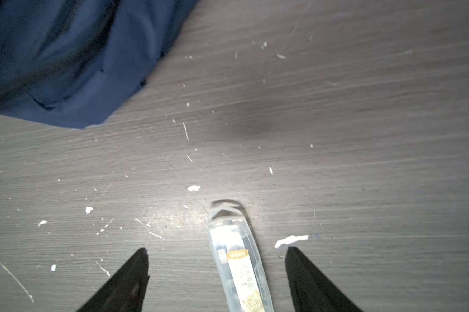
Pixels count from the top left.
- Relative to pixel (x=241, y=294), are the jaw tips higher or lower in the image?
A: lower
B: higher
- B: higher
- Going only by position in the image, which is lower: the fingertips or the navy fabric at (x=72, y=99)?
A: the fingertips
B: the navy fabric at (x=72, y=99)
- A: the fingertips
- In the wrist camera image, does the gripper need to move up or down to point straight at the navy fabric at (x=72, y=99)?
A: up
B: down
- A: up
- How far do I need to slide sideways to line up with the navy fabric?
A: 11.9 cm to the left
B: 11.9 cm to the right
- A: 11.9 cm to the left
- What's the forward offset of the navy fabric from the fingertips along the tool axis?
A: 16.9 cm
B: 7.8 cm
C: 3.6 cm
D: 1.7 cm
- B: 7.8 cm
